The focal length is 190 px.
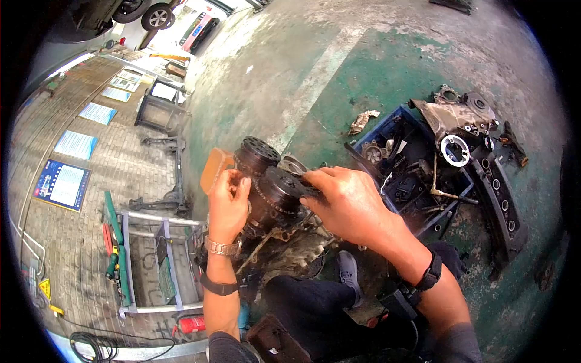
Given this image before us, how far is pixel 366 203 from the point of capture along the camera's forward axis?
200mm

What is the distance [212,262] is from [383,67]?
1136mm

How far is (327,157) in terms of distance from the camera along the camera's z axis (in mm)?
898

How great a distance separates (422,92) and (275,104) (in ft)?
3.153

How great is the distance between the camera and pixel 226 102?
174.9cm

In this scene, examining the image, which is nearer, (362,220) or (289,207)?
(362,220)

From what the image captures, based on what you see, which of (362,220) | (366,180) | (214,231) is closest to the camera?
(362,220)

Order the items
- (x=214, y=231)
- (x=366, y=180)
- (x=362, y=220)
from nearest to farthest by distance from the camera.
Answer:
(x=362, y=220), (x=366, y=180), (x=214, y=231)

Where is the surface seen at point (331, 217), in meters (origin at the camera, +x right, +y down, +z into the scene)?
(0.047, 0.038, 0.215)

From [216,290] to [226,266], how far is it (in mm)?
54

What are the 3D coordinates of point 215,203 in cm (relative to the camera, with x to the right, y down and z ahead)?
(-11.6, 2.8, 26.9)

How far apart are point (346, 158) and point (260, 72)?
127.3 centimetres

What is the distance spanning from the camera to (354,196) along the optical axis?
20.0 cm

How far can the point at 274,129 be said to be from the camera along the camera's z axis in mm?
1198

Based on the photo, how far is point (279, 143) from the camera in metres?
1.142

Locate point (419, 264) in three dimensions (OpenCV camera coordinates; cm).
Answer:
(16.0, 9.8, 17.6)

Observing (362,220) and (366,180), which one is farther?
(366,180)

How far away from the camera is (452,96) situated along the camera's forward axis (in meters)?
0.494

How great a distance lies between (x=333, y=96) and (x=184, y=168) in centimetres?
203.9

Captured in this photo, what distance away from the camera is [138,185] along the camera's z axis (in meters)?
1.537

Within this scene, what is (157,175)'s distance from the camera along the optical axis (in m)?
1.901

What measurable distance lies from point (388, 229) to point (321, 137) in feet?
2.676

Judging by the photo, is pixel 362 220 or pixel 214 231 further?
pixel 214 231
